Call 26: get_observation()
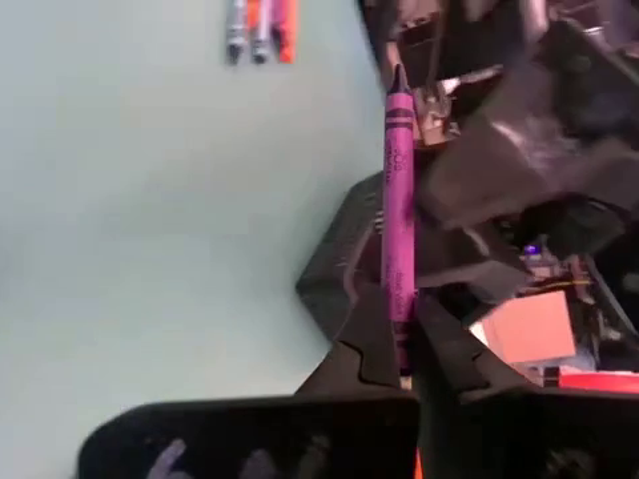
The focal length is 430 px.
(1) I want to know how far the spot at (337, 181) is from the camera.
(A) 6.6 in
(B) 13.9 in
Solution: (B) 13.9 in
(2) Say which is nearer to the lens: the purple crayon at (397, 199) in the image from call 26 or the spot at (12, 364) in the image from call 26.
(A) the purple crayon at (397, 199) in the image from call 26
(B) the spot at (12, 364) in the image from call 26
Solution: (A) the purple crayon at (397, 199) in the image from call 26
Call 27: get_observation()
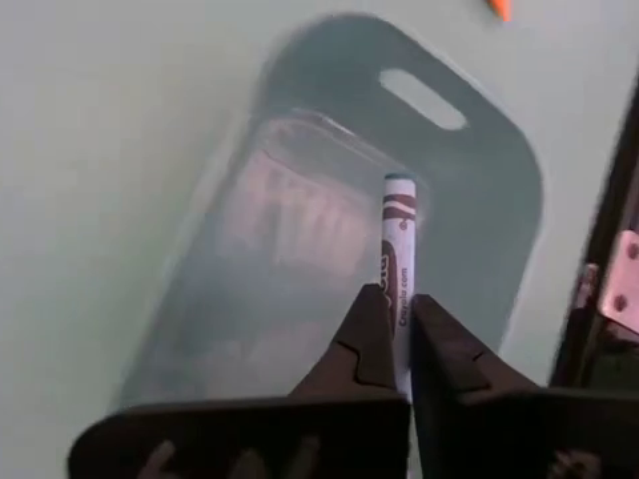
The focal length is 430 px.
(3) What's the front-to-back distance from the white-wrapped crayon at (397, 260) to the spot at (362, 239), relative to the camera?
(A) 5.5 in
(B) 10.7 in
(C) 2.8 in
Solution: (C) 2.8 in
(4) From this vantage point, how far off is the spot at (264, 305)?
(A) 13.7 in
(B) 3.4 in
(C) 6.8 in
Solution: (C) 6.8 in
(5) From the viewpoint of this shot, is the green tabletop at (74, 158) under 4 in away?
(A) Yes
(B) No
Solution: (B) No
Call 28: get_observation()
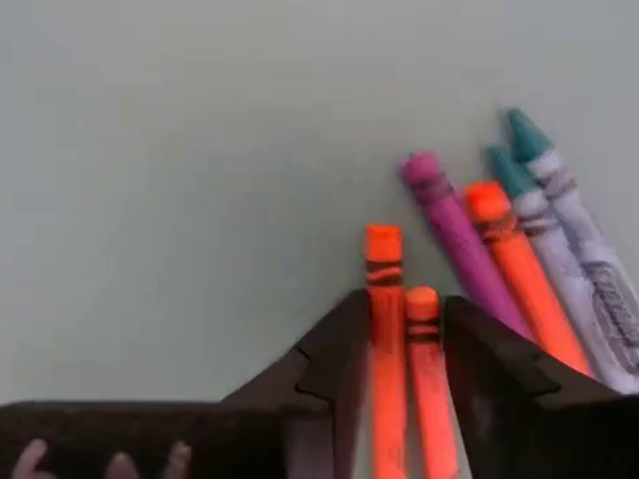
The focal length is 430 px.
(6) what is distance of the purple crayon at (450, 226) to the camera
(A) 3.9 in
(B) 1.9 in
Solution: (A) 3.9 in
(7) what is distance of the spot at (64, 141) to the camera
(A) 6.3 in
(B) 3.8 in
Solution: (B) 3.8 in
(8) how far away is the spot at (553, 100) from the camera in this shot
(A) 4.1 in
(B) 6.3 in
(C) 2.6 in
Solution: (A) 4.1 in
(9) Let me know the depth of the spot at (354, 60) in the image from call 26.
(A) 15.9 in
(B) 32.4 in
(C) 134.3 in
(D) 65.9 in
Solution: (A) 15.9 in
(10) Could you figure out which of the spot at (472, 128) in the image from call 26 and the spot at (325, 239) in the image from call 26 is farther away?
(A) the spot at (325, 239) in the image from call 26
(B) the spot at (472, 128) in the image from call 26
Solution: (A) the spot at (325, 239) in the image from call 26
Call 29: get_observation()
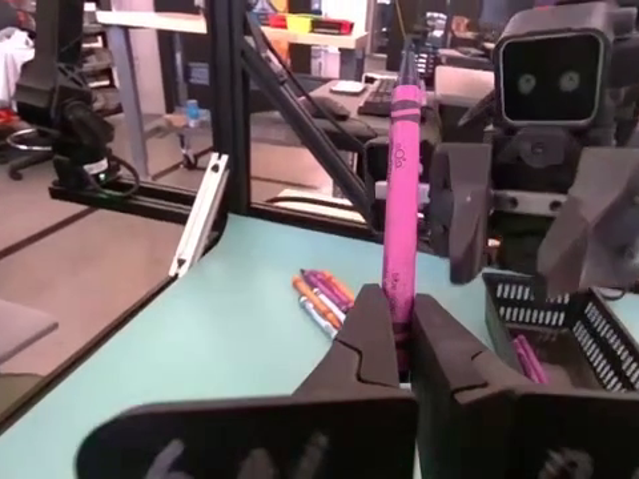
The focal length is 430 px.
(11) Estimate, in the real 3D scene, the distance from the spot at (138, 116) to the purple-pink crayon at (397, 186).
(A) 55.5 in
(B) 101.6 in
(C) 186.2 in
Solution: (B) 101.6 in
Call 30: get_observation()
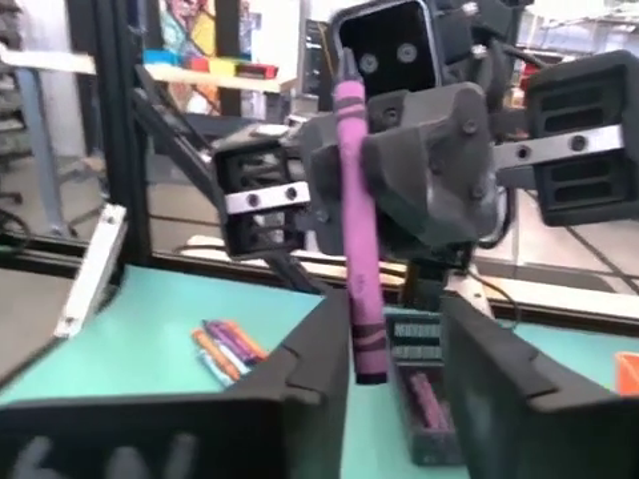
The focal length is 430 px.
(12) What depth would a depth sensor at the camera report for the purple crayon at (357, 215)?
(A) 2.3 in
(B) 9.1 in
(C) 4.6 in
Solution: (C) 4.6 in
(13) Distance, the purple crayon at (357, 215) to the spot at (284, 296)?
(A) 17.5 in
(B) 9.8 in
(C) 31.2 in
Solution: (A) 17.5 in
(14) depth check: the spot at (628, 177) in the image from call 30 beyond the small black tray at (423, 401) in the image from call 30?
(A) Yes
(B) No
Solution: (B) No
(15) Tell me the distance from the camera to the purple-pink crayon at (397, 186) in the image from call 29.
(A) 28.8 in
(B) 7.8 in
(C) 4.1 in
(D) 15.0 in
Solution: (C) 4.1 in
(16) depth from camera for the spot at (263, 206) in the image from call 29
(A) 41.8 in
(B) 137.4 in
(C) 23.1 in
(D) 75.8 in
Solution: (C) 23.1 in
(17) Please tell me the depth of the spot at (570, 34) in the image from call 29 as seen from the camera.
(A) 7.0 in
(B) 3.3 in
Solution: (A) 7.0 in
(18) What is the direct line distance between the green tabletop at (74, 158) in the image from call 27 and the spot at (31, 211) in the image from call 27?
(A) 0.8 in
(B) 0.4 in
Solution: (A) 0.8 in
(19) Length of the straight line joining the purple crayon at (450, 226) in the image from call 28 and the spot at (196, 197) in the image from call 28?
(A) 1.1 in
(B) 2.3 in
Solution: (B) 2.3 in
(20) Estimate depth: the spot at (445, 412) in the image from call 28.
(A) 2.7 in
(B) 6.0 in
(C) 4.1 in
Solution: (C) 4.1 in
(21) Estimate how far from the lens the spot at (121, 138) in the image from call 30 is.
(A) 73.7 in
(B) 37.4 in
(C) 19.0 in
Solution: (C) 19.0 in
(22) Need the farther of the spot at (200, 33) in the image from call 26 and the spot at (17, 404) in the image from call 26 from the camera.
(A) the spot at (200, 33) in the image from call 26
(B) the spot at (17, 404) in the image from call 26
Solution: (A) the spot at (200, 33) in the image from call 26
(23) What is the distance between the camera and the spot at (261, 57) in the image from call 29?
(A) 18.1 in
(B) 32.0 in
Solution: (A) 18.1 in
